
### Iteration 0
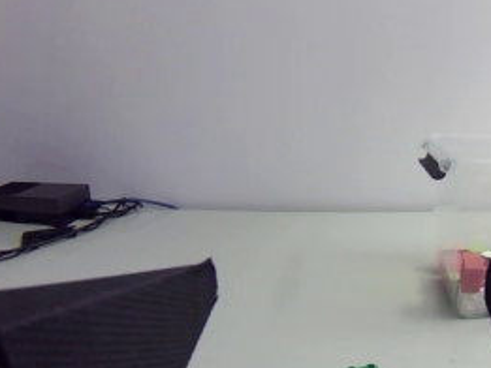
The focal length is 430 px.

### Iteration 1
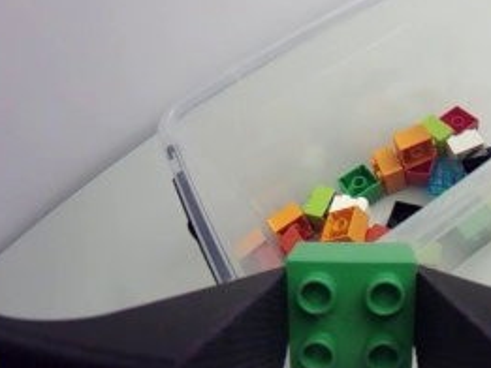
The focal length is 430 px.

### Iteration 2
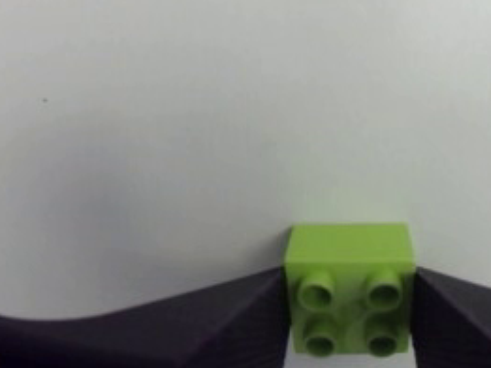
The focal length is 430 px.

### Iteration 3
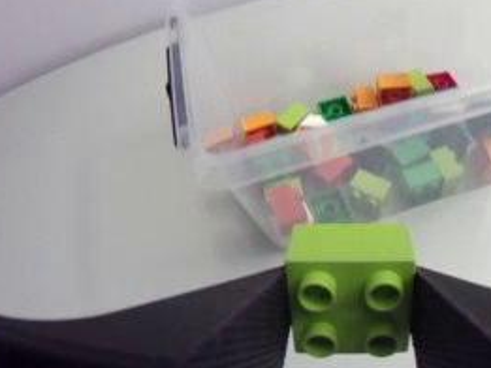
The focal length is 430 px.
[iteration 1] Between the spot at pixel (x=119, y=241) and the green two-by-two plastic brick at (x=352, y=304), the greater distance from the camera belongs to the spot at pixel (x=119, y=241).
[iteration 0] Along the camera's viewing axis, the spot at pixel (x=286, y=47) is 75 centimetres out.
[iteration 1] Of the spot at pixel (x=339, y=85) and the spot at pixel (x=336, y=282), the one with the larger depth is the spot at pixel (x=339, y=85).
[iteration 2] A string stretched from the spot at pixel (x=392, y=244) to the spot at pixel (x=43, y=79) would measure 11 centimetres.
